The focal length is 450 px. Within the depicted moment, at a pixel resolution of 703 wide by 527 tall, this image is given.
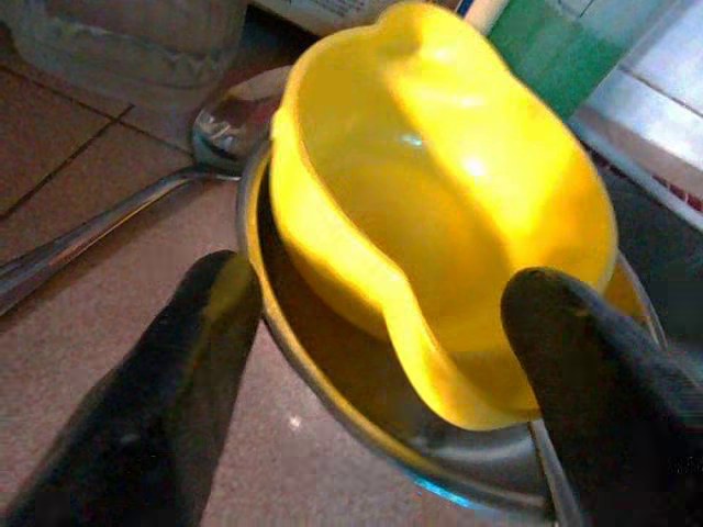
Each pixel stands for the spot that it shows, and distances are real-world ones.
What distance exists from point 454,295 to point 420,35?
9.7 cm

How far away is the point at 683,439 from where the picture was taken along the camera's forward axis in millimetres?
56

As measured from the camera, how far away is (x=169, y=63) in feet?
0.577

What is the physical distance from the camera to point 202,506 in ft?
0.233

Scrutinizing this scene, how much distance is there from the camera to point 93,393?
61mm

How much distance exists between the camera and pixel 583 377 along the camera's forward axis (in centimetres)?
7.4

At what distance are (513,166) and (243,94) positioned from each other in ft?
0.382

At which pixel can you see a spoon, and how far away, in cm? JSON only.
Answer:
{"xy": [120, 211], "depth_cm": 14.7}

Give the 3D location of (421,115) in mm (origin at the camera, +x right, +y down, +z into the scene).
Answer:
(27, -60, 179)

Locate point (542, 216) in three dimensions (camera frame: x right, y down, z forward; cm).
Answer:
(7.3, -1.9, 17.3)

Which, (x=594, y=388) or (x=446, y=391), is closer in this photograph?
(x=594, y=388)

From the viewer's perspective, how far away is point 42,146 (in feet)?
0.503

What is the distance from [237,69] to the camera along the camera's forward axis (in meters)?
0.203

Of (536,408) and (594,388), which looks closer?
(594,388)

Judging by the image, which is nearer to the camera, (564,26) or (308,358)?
(308,358)

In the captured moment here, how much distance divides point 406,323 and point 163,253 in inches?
3.54

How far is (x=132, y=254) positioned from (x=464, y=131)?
0.433 feet

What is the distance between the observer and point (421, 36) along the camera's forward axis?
163 millimetres
